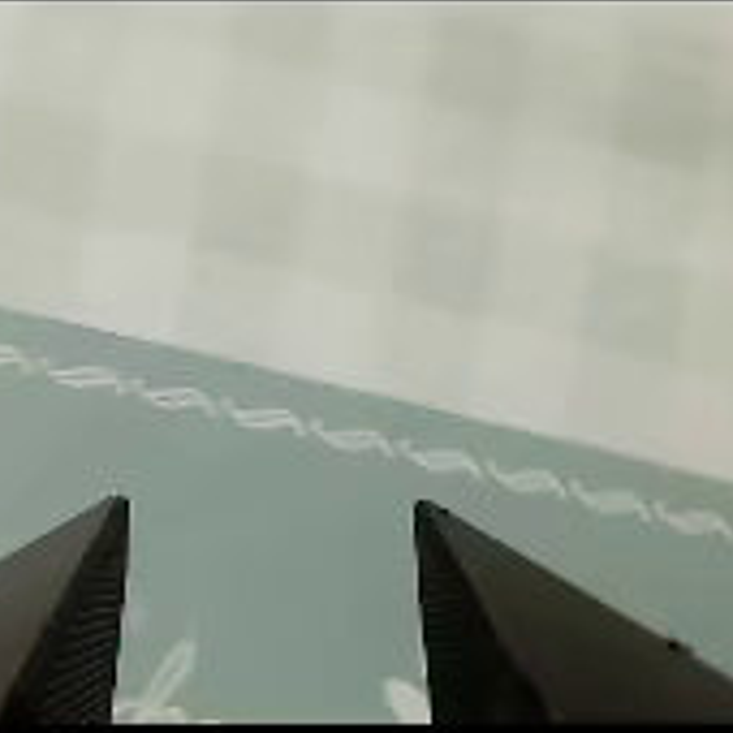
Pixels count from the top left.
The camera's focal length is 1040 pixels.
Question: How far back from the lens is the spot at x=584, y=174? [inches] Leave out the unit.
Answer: 16.6

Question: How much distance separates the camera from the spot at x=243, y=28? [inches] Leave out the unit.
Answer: 15.9

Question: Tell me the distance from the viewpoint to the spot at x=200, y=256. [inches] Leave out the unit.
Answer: 15.4

